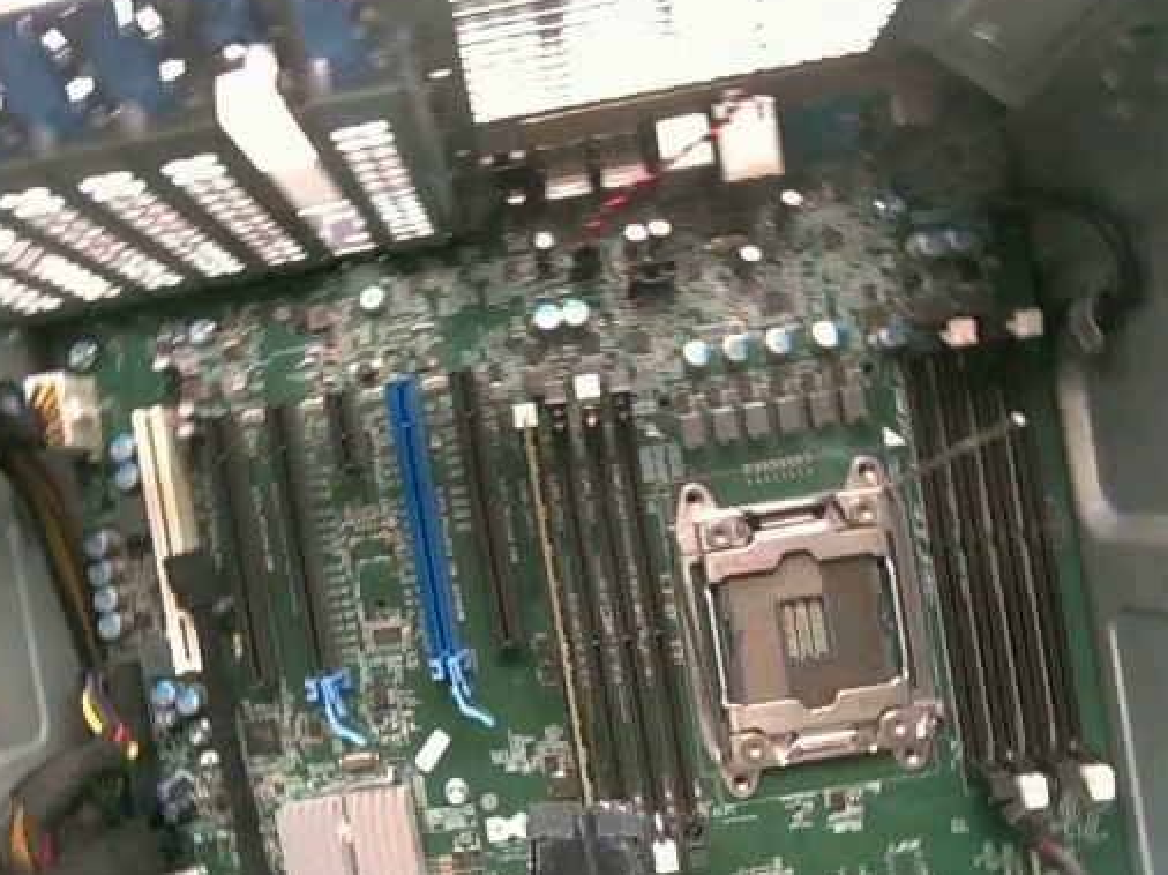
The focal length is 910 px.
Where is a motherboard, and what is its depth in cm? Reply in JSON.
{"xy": [656, 513], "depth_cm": 29.7}
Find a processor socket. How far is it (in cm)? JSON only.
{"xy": [806, 640], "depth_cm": 29.3}
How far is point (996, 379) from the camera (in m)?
0.29
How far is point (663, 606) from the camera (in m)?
0.29
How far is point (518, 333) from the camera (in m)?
0.30
